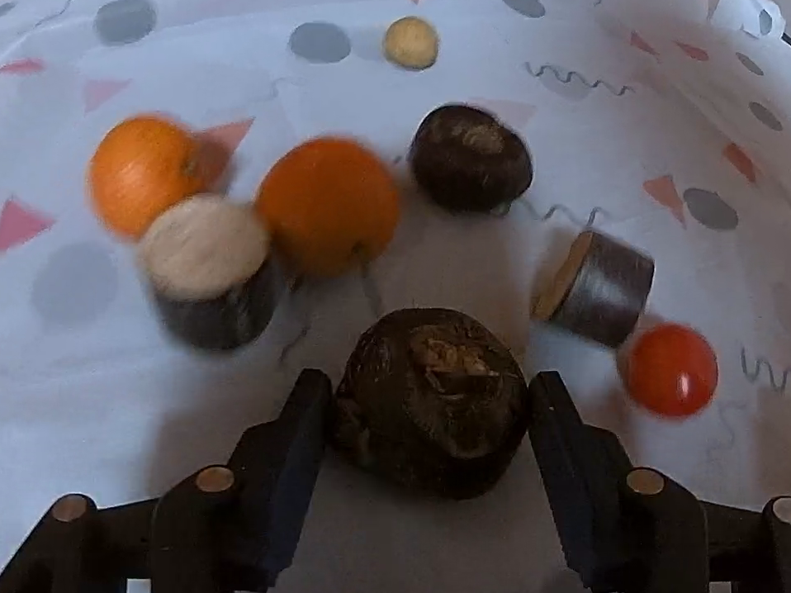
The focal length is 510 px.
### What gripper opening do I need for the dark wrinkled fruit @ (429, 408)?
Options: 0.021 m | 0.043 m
0.043 m

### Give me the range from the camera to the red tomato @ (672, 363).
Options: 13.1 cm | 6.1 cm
13.1 cm

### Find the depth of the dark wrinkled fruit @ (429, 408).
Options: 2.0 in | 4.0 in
4.0 in

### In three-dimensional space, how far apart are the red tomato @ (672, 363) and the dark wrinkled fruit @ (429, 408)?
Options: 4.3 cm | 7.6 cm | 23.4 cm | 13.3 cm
7.6 cm

